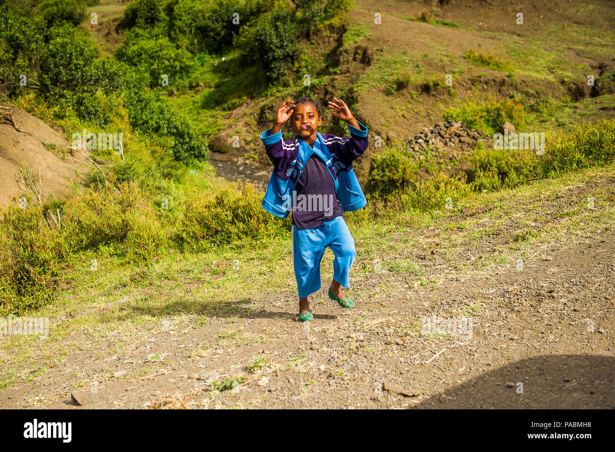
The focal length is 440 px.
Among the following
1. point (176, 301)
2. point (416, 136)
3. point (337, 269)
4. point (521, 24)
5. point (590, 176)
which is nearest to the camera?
point (337, 269)

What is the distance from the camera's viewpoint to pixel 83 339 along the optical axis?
4.36m

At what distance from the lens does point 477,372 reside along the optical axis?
2822mm

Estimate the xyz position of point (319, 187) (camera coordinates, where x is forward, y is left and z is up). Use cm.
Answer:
(349, -9, 30)

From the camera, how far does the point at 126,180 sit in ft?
34.5

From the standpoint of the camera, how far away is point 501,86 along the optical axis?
13.6 metres

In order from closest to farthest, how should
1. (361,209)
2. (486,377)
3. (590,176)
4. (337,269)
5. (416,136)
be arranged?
1. (486,377)
2. (337,269)
3. (590,176)
4. (361,209)
5. (416,136)

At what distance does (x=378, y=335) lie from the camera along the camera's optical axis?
3.42m

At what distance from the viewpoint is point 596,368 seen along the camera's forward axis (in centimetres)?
265

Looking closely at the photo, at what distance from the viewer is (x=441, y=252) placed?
17.5ft

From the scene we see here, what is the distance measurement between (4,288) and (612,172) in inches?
362

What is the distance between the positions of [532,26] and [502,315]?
64.4 ft

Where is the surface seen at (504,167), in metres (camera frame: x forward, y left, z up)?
(9.05, -4.02, 1.20)

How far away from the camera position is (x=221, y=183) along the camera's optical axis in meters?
12.9

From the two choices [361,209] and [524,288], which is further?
[361,209]

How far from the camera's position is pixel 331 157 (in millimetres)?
3602

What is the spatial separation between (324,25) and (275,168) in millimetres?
15238

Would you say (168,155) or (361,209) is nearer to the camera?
(361,209)

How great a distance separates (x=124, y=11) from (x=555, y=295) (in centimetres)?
2927

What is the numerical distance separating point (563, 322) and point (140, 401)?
3.06m

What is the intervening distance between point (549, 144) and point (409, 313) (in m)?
6.36

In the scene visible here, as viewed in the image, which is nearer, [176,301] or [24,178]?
[176,301]
